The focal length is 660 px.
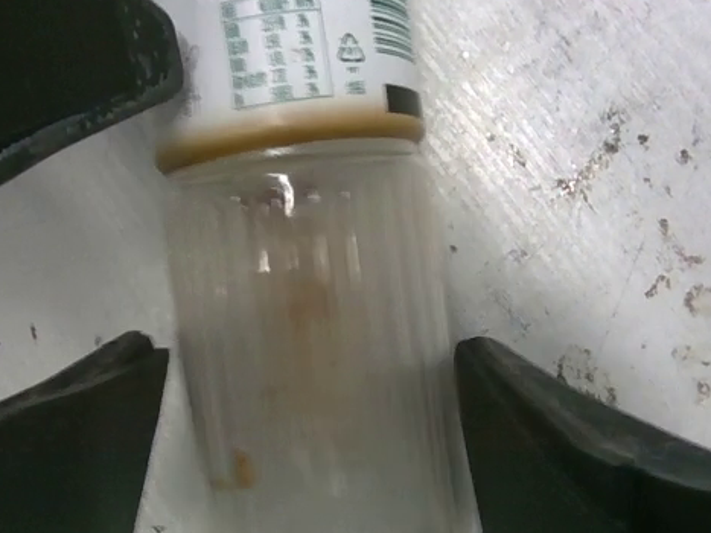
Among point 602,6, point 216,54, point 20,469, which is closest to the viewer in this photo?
point 20,469

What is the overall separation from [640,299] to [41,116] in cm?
12.7

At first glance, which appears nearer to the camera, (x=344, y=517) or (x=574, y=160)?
(x=344, y=517)

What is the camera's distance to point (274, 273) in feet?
0.377

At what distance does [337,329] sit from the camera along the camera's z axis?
118mm

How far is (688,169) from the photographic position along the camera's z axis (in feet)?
0.486

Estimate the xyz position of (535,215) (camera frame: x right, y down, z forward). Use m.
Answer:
(0.040, -0.012, 0.152)

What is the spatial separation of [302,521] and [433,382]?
3.8 centimetres

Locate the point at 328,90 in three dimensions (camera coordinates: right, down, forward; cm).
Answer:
(-0.5, -2.9, 10.7)

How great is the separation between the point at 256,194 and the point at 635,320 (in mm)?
92

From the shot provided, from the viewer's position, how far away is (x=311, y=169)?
11.1 centimetres

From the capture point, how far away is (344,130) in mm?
109

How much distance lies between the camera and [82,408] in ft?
0.326

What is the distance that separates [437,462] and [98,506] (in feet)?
0.213

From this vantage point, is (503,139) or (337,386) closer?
(337,386)

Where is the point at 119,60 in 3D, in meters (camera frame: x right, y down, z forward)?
(-0.034, -0.030, 0.093)

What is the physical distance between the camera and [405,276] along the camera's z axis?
12.8cm

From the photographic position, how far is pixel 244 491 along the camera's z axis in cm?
12.0

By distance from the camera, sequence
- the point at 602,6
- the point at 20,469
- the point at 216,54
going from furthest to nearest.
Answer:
the point at 602,6 > the point at 216,54 > the point at 20,469

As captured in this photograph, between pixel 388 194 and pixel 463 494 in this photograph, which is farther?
pixel 463 494

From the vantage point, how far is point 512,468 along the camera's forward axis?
112 millimetres

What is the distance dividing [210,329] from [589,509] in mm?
70

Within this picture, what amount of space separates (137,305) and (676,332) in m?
0.127
